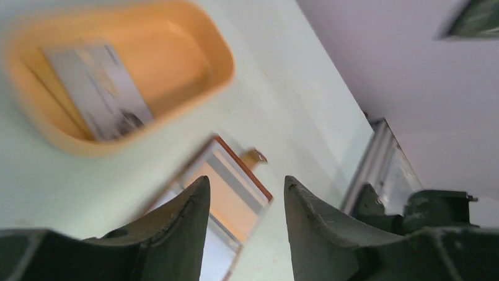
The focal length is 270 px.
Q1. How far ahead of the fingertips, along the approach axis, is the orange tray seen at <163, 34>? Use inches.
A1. The orange tray seen at <163, 34>: 7.9 inches.

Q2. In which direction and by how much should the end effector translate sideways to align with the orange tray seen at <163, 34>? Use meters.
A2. I'd say 0.092 meters to the left.

